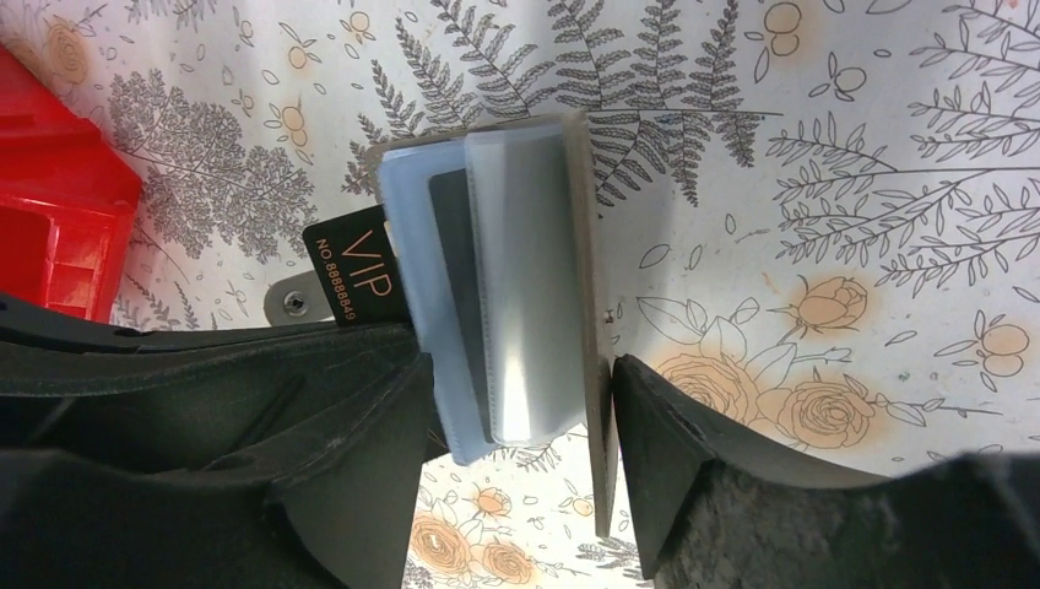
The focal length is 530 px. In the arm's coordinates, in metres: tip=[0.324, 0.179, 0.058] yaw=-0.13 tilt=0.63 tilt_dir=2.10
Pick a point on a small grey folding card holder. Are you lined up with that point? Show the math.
Small grey folding card holder: pixel (529, 303)
Spot straight below the gripper: (522, 365)
Error right in the image ≈ 0.001 m
Error up in the image ≈ 0.017 m
Image right, in the arm's axes = (cos(yaw), sin(yaw)) = (cos(-0.13), sin(-0.13)) = (0.992, -0.130)
Image up, in the arm's axes = (-sin(yaw), cos(yaw)) = (0.130, 0.992)
Move = error right × image right + error up × image up = 0.001 × (0.992, -0.130) + 0.017 × (0.130, 0.992) = (0.003, 0.017) m
New position = tip + move = (0.324, 0.179) + (0.003, 0.017) = (0.327, 0.196) m
Length of the move = √(0.003² + 0.017²) = 0.017 m
Lined up (within 0.02 m)? 0.017 < 0.02, so yes
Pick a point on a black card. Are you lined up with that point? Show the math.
Black card: pixel (348, 242)
Spot straight below the gripper: (522, 365)
Error right in the image ≈ -0.050 m
Error up in the image ≈ 0.032 m
Image right, in the arm's axes = (cos(yaw), sin(yaw)) = (cos(-0.13), sin(-0.13)) = (0.992, -0.130)
Image up, in the arm's axes = (-sin(yaw), cos(yaw)) = (0.130, 0.992)
Move = error right × image right + error up × image up = -0.050 × (0.992, -0.130) + 0.032 × (0.130, 0.992) = (-0.045, 0.038) m
New position = tip + move = (0.324, 0.179) + (-0.045, 0.038) = (0.279, 0.217) m
Length of the move = √((-0.045)² + 0.038²) = 0.059 m
Lined up (within 0.02 m)? 0.059 ≥ 0.02, so no
